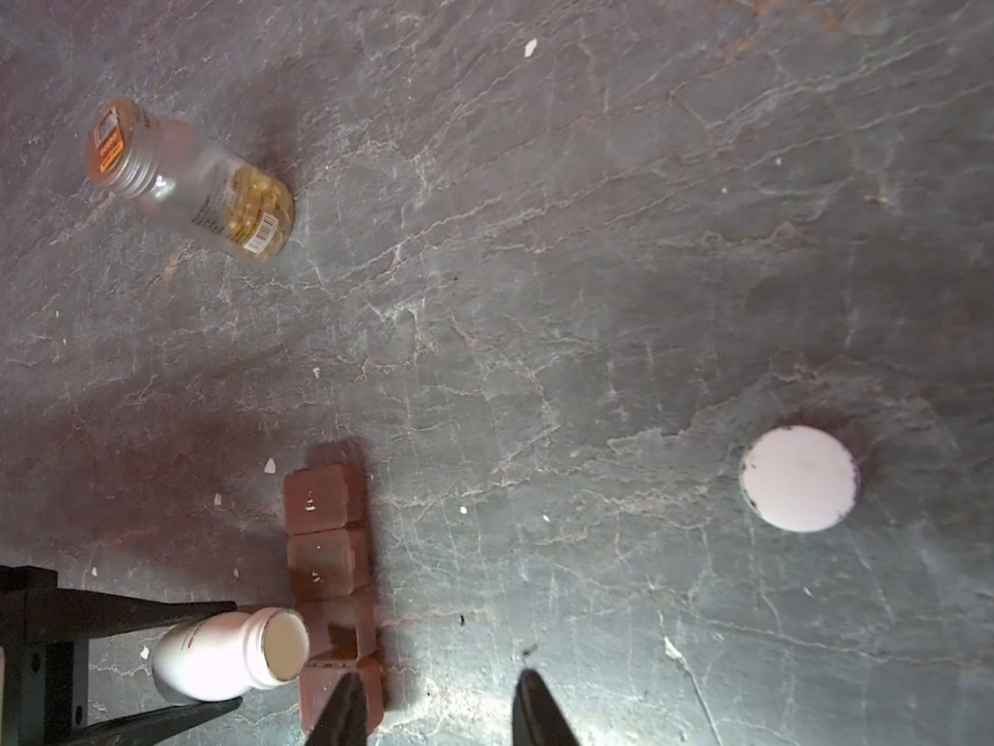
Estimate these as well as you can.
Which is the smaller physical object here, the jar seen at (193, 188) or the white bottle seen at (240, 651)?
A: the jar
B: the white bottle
B
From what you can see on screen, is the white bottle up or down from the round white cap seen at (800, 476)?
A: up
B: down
B
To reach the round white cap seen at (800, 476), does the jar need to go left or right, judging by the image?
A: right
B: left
A
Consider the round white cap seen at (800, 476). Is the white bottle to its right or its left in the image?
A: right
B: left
B
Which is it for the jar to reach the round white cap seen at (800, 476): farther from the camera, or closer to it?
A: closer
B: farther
A
